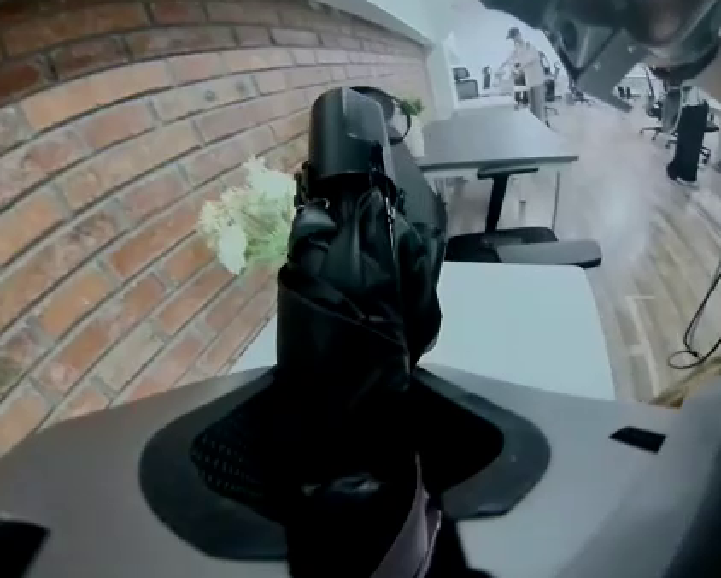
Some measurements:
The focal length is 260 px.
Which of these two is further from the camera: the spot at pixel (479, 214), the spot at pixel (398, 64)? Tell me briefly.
Probably the spot at pixel (479, 214).
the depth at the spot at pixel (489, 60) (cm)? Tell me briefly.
The spot at pixel (489, 60) sits about 278.7cm away.
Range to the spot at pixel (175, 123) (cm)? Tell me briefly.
Estimated at 29.7cm.
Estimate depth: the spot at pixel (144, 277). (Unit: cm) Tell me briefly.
The camera is 31.1cm from the spot at pixel (144, 277).
